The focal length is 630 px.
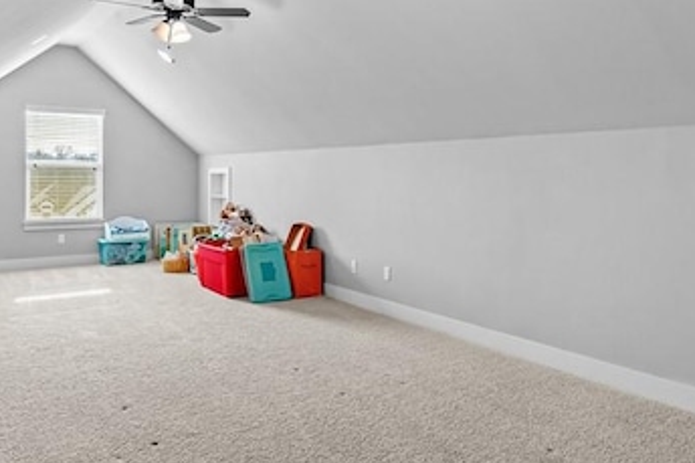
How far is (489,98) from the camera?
13.5ft

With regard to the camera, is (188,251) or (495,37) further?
(188,251)

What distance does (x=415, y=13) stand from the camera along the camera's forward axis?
375 centimetres

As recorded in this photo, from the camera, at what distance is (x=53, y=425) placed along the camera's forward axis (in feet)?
10.8

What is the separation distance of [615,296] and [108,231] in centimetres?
678

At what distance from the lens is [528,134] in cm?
424

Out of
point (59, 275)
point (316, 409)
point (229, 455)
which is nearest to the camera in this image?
point (229, 455)

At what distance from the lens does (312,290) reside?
6.45 m

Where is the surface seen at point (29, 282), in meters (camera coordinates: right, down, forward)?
(-3.60, 0.55, 7.35)

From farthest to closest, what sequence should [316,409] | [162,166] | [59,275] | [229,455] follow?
1. [162,166]
2. [59,275]
3. [316,409]
4. [229,455]

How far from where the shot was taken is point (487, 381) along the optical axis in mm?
3892

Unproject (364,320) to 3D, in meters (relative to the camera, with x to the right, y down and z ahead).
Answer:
(0.15, 0.74, 5.44)

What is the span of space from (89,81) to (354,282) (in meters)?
4.99

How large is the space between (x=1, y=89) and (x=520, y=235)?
22.7ft

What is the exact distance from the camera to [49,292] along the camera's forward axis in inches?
266

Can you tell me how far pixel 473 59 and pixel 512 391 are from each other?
2.00 meters

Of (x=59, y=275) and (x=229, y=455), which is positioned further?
(x=59, y=275)

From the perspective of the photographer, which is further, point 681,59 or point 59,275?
point 59,275

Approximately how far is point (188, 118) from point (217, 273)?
8.15 feet

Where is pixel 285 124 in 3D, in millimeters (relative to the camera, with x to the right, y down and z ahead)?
(-621, -1097, 6369)

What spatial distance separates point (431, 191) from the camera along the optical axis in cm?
509

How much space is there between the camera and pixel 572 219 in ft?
13.1

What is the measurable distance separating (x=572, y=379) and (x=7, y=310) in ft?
16.1
